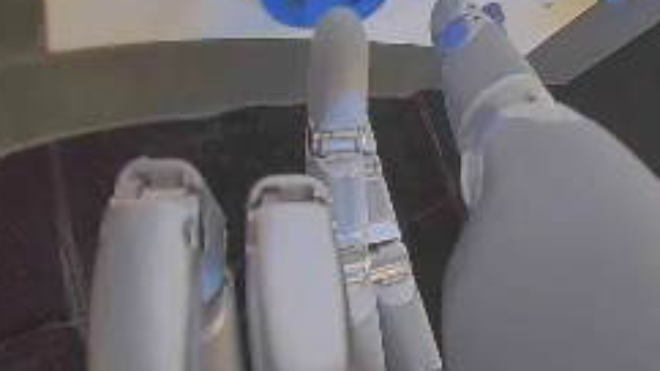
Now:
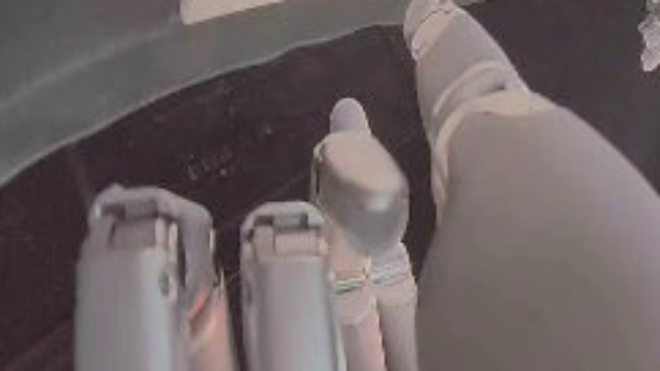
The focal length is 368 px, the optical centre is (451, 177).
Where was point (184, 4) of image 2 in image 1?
[48, 22]
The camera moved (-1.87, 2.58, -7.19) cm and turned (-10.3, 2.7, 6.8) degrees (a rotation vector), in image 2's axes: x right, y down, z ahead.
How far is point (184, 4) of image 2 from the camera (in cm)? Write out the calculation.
Same point in image 1: (48, 22)
Lens distortion: too large to triangulate
Depth by eye ≈ 13.0 cm
